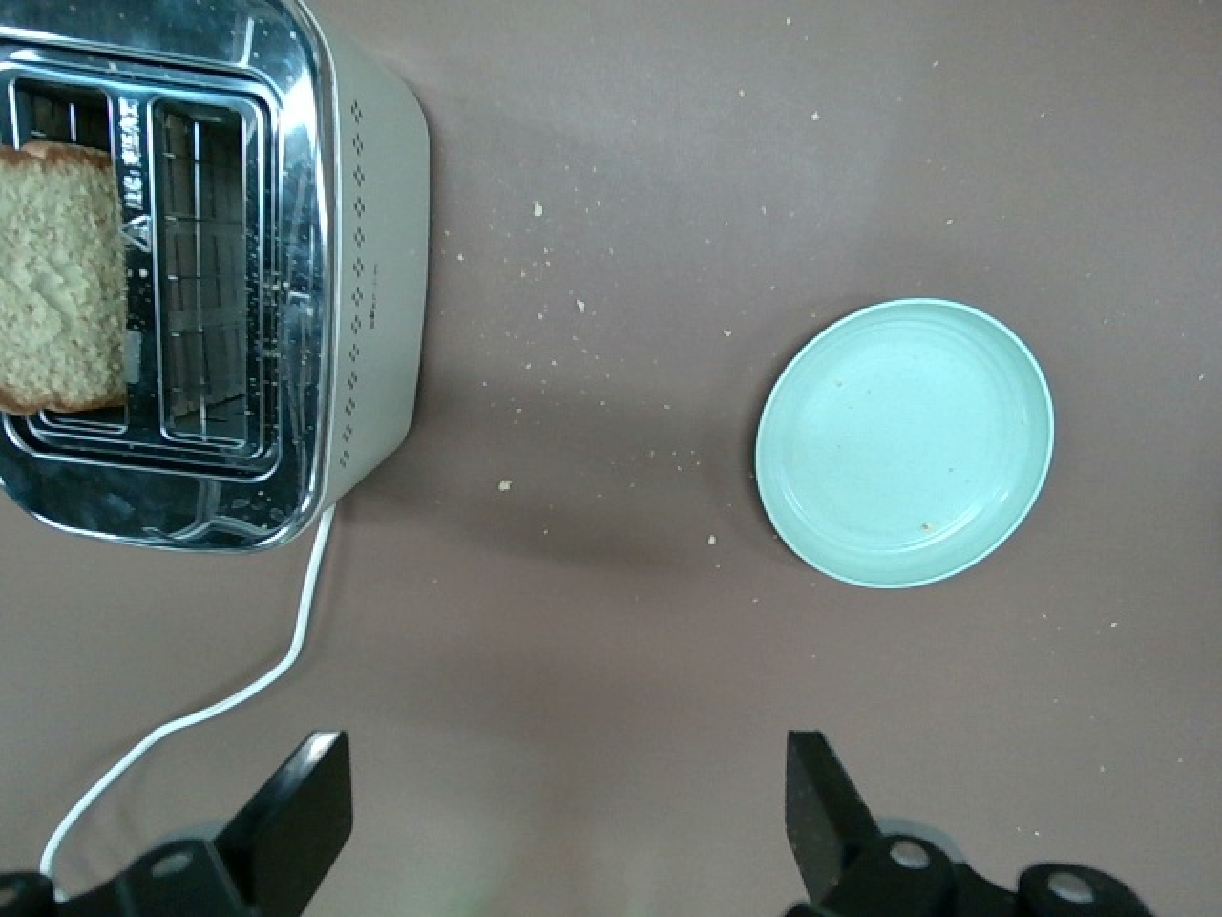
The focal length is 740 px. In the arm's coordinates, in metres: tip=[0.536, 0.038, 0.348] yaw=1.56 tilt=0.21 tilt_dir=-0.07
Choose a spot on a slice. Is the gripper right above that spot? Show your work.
Slice: pixel (62, 243)
Going straight down, the gripper lands at: (607, 403)
Gap right in the image ≈ -0.210 m
Gap up in the image ≈ 0.111 m
Image right, in the arm's axes = (cos(yaw), sin(yaw)) = (cos(1.56), sin(1.56)) = (0.011, 1.000)
Image up, in the arm's axes = (-sin(yaw), cos(yaw)) = (-1.000, 0.011)
Move = gap right × image right + gap up × image up = -0.210 × (0.011, 1.000) + 0.111 × (-1.000, 0.011) = (-0.113, -0.209) m
Target = tip + move = (0.536, 0.038) + (-0.113, -0.209) = (0.423, -0.171) m
Length of the move = √((-0.113)² + (-0.209)²) = 0.238 m
Lined up (within 0.02 m)? 0.238 ≥ 0.02, so no
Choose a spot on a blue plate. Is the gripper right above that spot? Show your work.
Blue plate: pixel (905, 440)
Going straight down, the gripper lands at: (607, 403)
Gap right in the image ≈ 0.204 m
Gap up in the image ≈ -0.029 m
Image right, in the arm's axes = (cos(yaw), sin(yaw)) = (cos(1.56), sin(1.56)) = (0.011, 1.000)
Image up, in the arm's axes = (-sin(yaw), cos(yaw)) = (-1.000, 0.011)
Move = gap right × image right + gap up × image up = 0.204 × (0.011, 1.000) + (-0.029) × (-1.000, 0.011) = (0.031, 0.204) m
Target = tip + move = (0.536, 0.038) + (0.031, 0.204) = (0.567, 0.242) m
Length of the move = √(0.031² + 0.204²) = 0.206 m
Lined up (within 0.02 m)? 0.206 ≥ 0.02, so no
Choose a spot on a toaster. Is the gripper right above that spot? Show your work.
Toaster: pixel (270, 151)
Going straight down, the gripper lands at: (607, 403)
Gap right in the image ≈ -0.125 m
Gap up in the image ≈ 0.144 m
Image right, in the arm's axes = (cos(yaw), sin(yaw)) = (cos(1.56), sin(1.56)) = (0.011, 1.000)
Image up, in the arm's axes = (-sin(yaw), cos(yaw)) = (-1.000, 0.011)
Move = gap right × image right + gap up × image up = -0.125 × (0.011, 1.000) + 0.144 × (-1.000, 0.011) = (-0.145, -0.123) m
Target = tip + move = (0.536, 0.038) + (-0.145, -0.123) = (0.391, -0.085) m
Length of the move = √((-0.145)² + (-0.123)²) = 0.190 m
Lined up (within 0.02 m)? 0.190 ≥ 0.02, so no
